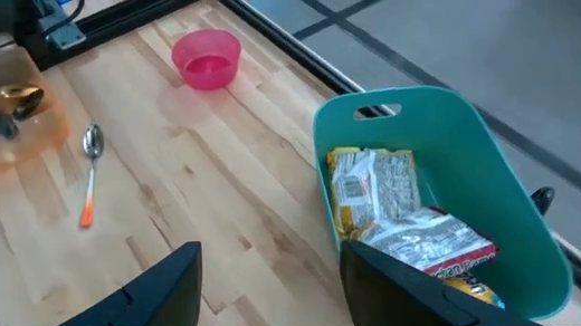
With respect to the gripper tips, the lateral displacement of the teal basket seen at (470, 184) is 26 cm to the right.
In the pointing direction, the distance still to close between the jaws and the teal basket is 31 cm.
